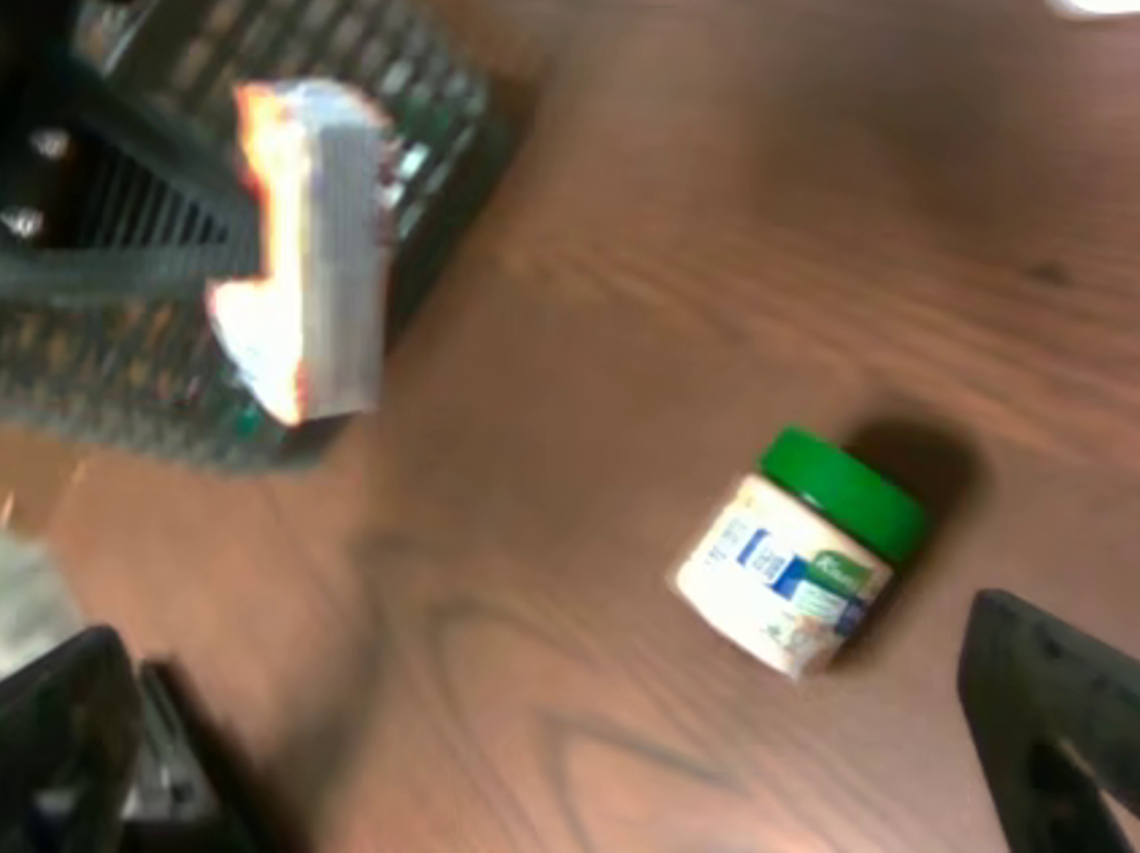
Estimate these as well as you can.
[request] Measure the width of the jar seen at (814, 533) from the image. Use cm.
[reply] 6.4 cm.
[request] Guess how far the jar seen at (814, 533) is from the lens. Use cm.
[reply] 32.5 cm.
